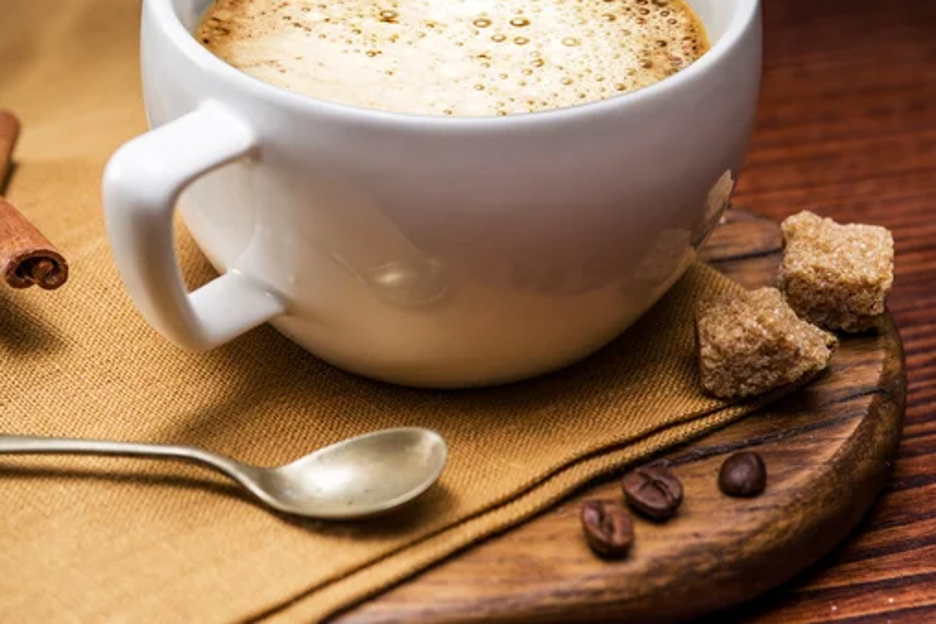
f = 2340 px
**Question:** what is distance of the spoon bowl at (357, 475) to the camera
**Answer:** Close to 35.6 cm.

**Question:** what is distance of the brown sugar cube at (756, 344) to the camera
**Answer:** Close to 37.3 cm.

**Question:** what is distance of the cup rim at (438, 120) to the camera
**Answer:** Close to 33.9 cm.

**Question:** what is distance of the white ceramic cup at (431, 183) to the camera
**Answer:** Close to 34.3 cm.

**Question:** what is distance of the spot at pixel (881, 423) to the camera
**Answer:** Close to 37.9 cm.

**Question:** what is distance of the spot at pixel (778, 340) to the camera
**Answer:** Close to 37.4 cm.

